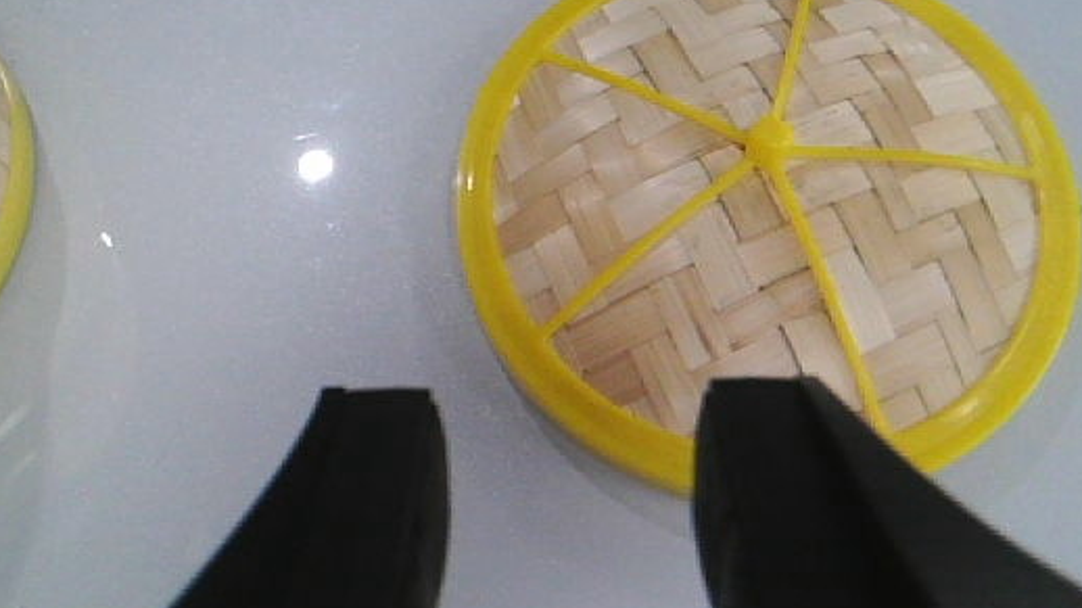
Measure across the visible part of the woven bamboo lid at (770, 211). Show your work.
Physical size ≈ 21.9 cm
Opposite edges: (463, 238), (1075, 186)
Size in pixels = sqrt((1075 - 463)^2 + (238 - 186)^2) = 614 px
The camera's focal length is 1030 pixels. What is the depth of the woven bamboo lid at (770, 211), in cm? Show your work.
Depth = focal length * physical size / size in pixels = 1030 * 21.9 / 614 = 36.7 cm
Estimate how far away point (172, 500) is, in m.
0.346
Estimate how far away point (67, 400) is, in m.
0.363
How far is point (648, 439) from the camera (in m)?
0.330
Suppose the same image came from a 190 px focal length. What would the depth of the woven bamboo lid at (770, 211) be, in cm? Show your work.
Depth = focal length * physical size / size in pixels = 190 * 21.9 / 614 = 6.8 cm
